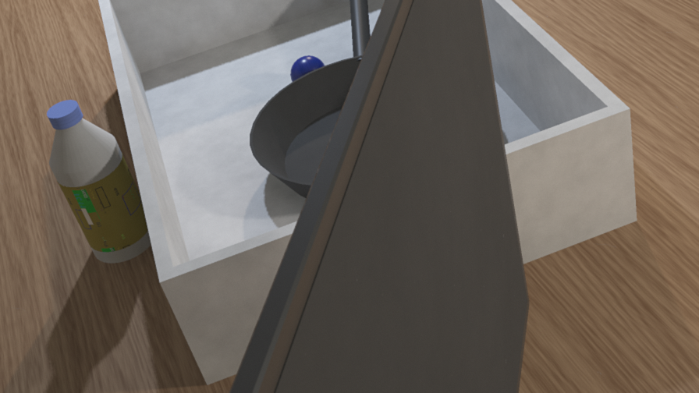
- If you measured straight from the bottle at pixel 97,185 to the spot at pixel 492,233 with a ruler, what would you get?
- The actual distance between the bottle at pixel 97,185 and the spot at pixel 492,233 is close to 48.3 cm.
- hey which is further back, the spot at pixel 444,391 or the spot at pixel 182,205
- Between the spot at pixel 444,391 and the spot at pixel 182,205, the more distant from the lens is the spot at pixel 182,205.
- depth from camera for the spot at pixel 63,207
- The distance from the camera to the spot at pixel 63,207 comes out to 109.9 cm.
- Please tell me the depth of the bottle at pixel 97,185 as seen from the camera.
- The camera depth at the bottle at pixel 97,185 is 94.1 cm.
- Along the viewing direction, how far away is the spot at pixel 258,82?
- The photo places the spot at pixel 258,82 at a depth of 121.4 cm.
